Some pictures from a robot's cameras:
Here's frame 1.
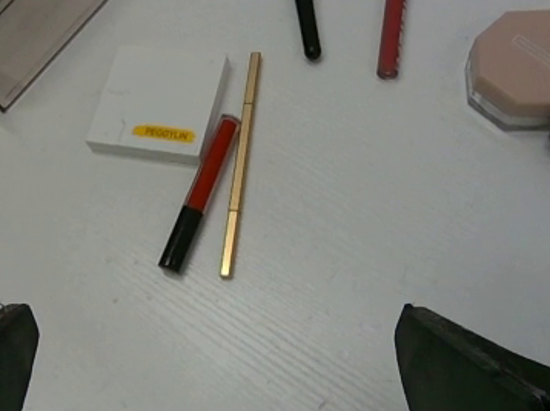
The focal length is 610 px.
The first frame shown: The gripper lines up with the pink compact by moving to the right.
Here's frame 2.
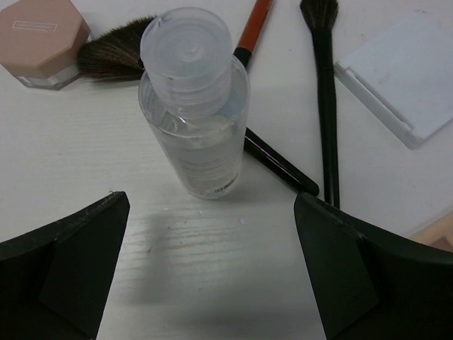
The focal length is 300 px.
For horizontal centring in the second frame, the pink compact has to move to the right.
